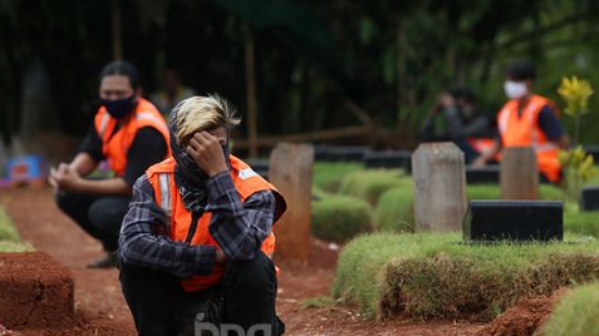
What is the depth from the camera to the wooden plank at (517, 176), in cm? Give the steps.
Edges: (519, 146), (519, 200)
Actual size across the view ≈ 39.5 cm
Size in pixels = 200 - 146 = 54 px
Focal length ≈ 2880 px
Depth = focal length × actual size / size in pixels = 2880 × 39.5 / 54 = 2106.7 cm
